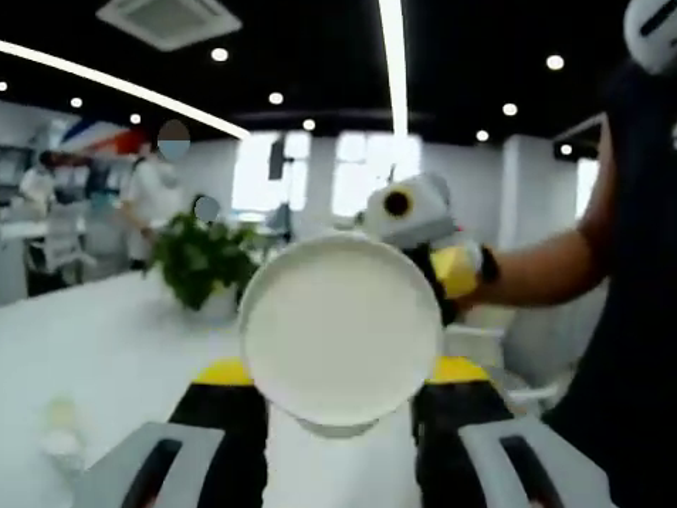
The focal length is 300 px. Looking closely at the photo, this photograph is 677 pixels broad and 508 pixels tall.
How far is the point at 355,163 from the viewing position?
5456mm

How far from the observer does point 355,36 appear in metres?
2.566

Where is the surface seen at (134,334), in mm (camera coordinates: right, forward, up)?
(-528, 639, -222)

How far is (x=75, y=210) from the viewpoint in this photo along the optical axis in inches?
78.49

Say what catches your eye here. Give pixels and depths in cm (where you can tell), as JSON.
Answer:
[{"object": "white counter", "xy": [16, 376]}, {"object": "potted plant", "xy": [202, 261], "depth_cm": 68.8}, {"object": "white paper cup", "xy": [339, 328], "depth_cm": 8.3}]

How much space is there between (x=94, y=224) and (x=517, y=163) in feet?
19.010

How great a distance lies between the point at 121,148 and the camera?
4262mm

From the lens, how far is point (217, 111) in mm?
4745

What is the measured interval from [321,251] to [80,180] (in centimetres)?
560.2

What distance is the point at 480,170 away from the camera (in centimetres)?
492.0

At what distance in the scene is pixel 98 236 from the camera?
7.269 feet

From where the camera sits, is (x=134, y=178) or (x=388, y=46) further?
(x=388, y=46)

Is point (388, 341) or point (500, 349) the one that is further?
point (500, 349)

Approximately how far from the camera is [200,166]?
5.802 metres

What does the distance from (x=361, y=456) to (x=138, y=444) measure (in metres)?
0.430

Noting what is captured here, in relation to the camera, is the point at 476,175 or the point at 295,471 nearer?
the point at 295,471

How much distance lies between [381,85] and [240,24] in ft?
8.374

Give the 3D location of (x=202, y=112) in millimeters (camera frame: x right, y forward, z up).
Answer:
(-2250, 4228, 2293)
